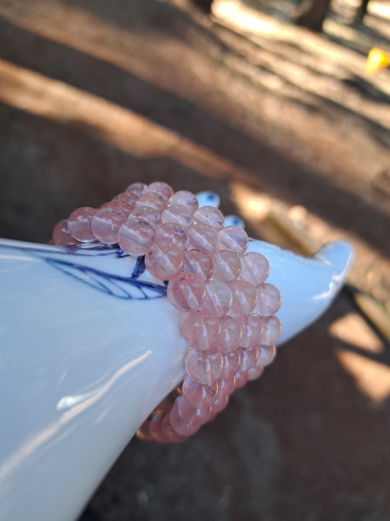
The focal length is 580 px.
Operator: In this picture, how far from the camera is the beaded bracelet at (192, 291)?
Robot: 11.0 centimeters.
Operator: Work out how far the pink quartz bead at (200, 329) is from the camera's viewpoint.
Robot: 11.1 centimeters.
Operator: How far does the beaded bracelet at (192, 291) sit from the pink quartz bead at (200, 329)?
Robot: 0.8 centimeters.
